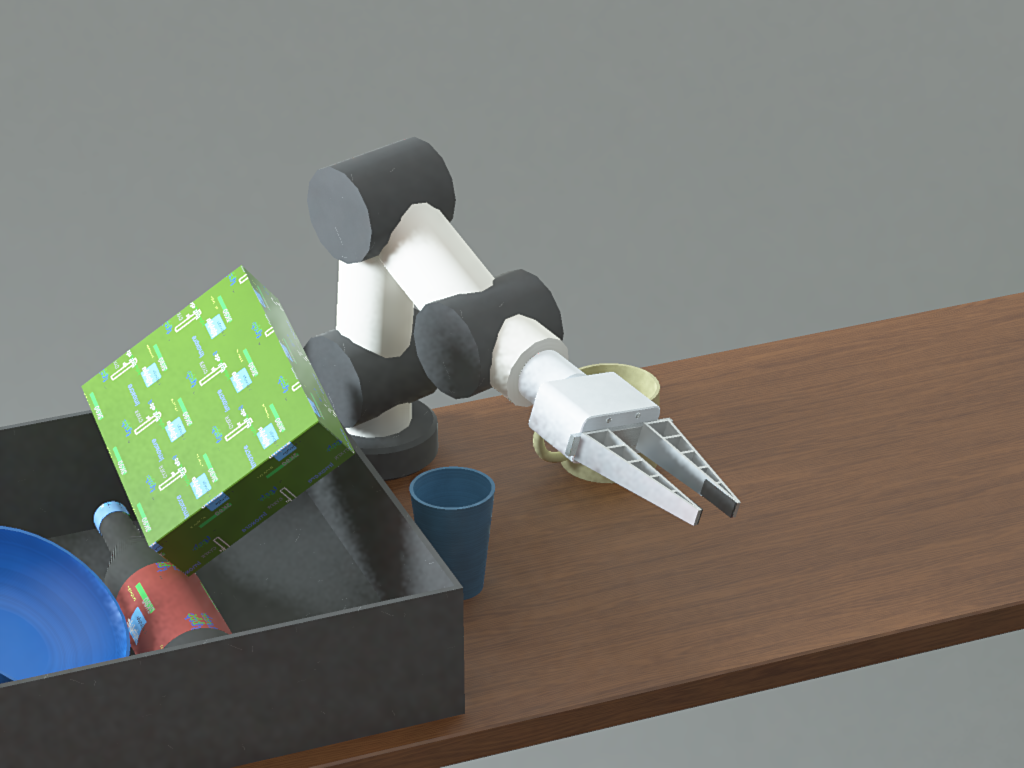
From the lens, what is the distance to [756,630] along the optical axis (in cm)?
265.8

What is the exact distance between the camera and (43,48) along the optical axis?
6.302m

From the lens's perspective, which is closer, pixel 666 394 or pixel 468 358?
pixel 468 358

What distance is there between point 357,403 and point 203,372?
0.247 m

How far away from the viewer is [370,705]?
2510mm

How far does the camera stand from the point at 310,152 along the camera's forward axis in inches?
230.00

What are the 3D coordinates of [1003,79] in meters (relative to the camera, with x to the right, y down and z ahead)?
(0.959, -0.594, 6.134)

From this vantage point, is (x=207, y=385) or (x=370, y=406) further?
(x=370, y=406)

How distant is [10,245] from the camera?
5495 mm

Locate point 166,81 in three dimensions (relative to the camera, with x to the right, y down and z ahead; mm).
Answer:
(-675, -591, 6147)

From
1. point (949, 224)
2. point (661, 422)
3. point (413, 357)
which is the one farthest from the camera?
point (949, 224)

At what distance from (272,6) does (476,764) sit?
275.2 cm

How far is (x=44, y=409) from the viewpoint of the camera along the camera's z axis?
4.965 m

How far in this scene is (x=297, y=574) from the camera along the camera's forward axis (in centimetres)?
273.6

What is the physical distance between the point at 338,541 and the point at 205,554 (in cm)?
22.0

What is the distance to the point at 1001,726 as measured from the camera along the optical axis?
164.31 inches

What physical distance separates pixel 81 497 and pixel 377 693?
16.45 inches

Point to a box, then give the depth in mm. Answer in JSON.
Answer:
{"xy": [216, 422], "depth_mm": 2588}
